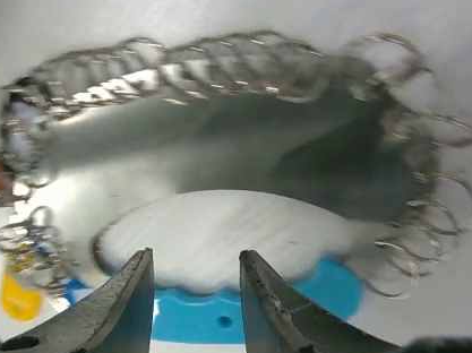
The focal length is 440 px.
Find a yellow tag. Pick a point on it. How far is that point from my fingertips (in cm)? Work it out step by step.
Where the fingertips would meet: at (197, 258), depth ~ 14.9 cm
Yellow tag: at (19, 302), depth ~ 23.5 cm
Ahead = object depth - fingertip depth = 23.5 - 14.9 = 8.6 cm
Right of the fingertips ~ -9.6 cm
Down from the fingertips ~ 3.4 cm
Total distance = sqrt(ahead**2 + right**2 + down**2) = sqrt(8.6**2 + (-9.6)**2 + 3.4**2) = 13.3 cm
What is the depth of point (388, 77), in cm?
14.8
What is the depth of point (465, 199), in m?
0.16
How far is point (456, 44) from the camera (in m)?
0.14
